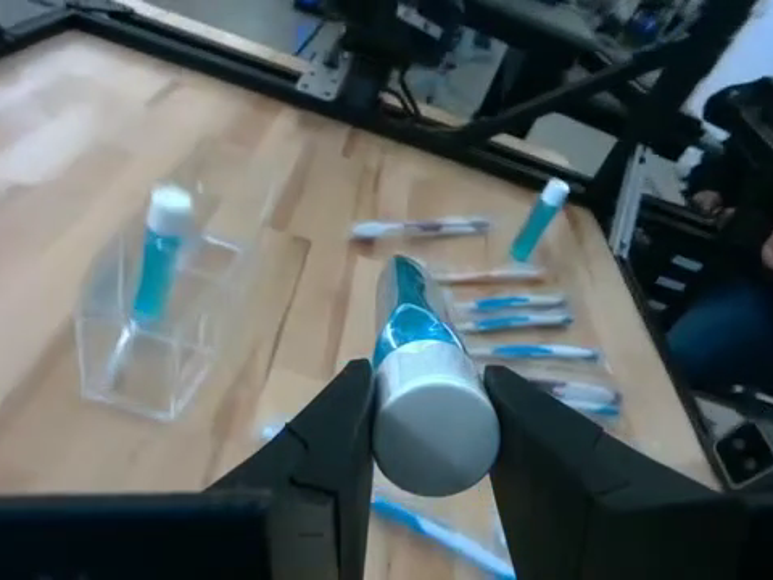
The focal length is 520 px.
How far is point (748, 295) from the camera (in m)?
0.789
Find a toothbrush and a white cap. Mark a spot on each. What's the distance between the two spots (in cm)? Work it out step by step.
Toothbrush: at (538, 321), depth ≈ 49.2 cm
White cap: at (437, 427), depth ≈ 8.7 cm
Gap across the image ≈ 14.1 cm
Depth gap = 49.2 - 8.7 = 40.5 cm
Total distance = √(gap across the image² + depth gap²) = √(14.1² + 40.5²) = 42.9 cm
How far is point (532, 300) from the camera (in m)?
0.515
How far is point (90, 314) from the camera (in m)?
0.338
